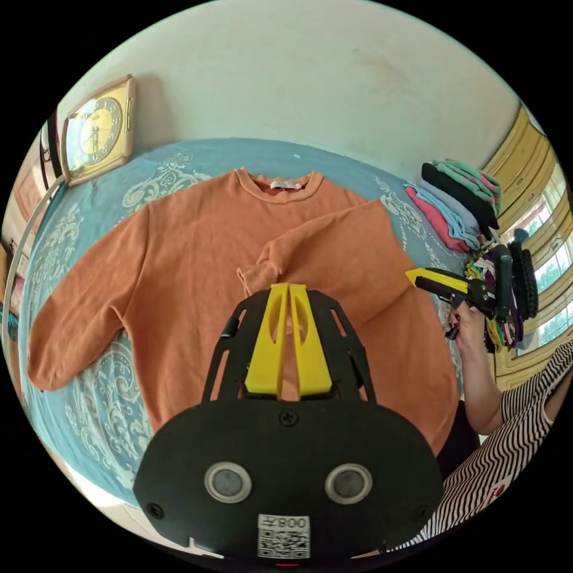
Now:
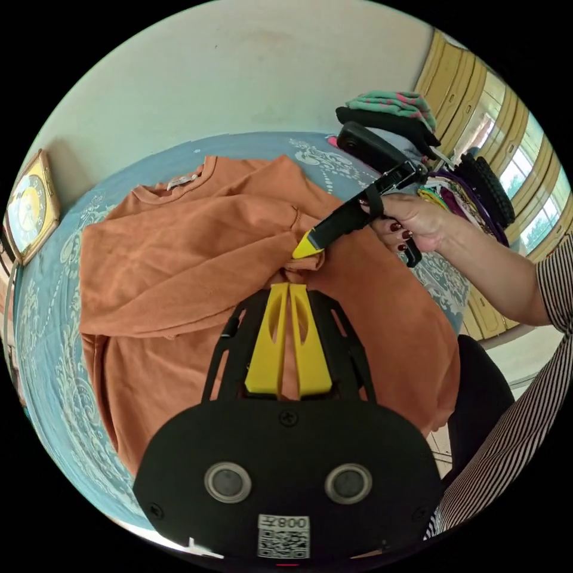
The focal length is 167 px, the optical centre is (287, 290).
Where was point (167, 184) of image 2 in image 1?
[271, 181]
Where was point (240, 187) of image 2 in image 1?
[341, 218]
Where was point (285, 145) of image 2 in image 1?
[371, 183]
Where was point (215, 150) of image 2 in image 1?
[313, 164]
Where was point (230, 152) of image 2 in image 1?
[327, 172]
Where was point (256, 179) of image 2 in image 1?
[354, 215]
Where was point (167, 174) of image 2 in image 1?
[266, 168]
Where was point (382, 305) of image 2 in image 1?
[422, 362]
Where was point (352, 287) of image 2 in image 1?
[408, 342]
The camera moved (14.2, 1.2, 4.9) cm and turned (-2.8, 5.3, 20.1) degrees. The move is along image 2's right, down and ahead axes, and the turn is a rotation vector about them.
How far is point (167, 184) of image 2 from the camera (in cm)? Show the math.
Match in image 1: (271, 181)
Lens distortion: too large to triangulate
Depth by eye ~ 33.1 cm
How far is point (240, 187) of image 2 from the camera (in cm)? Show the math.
Match in image 1: (341, 218)
Lens distortion: too large to triangulate
Depth by eye ~ 33.9 cm
